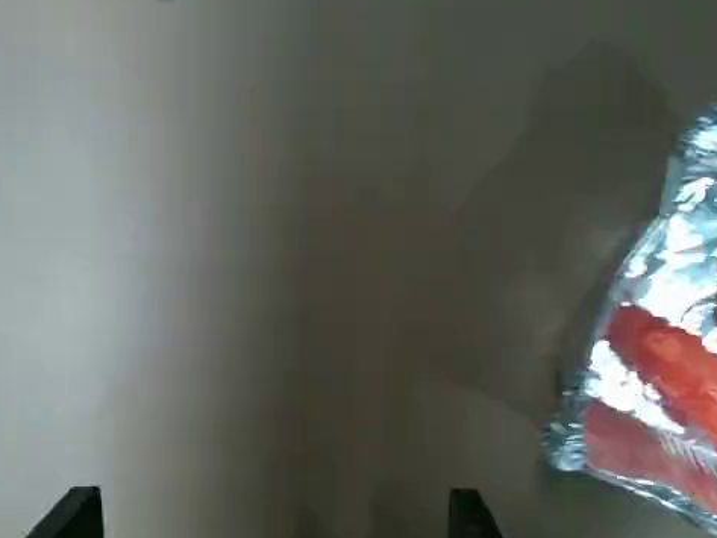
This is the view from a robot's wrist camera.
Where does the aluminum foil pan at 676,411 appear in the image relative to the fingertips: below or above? The aluminum foil pan at 676,411 appears above the fingertips in the image.
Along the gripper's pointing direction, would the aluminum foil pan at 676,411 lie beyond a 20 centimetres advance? No.
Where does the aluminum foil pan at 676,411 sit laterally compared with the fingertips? Best guess: 182 millimetres to the right.
